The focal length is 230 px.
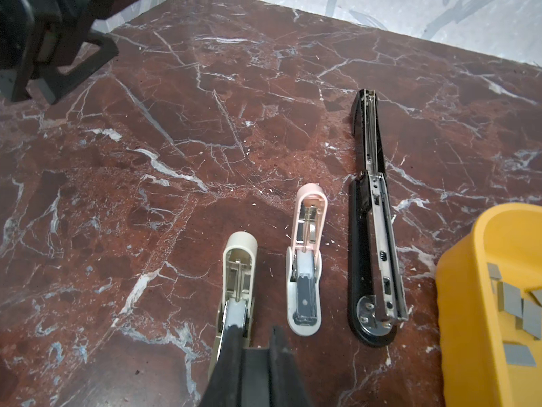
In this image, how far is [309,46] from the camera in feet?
1.418

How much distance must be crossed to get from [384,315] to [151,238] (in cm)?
21.2

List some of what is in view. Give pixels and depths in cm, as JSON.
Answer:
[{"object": "beige stapler", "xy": [238, 278], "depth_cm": 16.5}, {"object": "pink stapler", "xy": [305, 268], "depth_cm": 19.8}, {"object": "black stapler", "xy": [372, 247], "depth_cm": 20.8}]

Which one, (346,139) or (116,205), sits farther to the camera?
(346,139)

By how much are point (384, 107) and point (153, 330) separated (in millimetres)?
387

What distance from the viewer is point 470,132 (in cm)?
33.3

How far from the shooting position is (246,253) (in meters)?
0.156

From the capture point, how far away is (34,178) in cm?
24.8

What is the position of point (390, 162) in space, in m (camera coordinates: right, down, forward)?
(0.145, -0.046, 0.295)

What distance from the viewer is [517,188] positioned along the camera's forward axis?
287 mm

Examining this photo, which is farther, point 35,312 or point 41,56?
point 35,312

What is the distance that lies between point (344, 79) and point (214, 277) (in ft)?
1.152

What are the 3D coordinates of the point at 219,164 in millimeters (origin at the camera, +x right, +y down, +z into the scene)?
(-64, -44, 276)

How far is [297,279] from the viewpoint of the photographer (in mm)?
194

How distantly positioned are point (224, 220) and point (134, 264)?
93mm

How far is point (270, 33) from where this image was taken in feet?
1.488

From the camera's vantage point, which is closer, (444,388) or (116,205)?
(444,388)

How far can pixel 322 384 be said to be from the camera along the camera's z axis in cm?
17.4
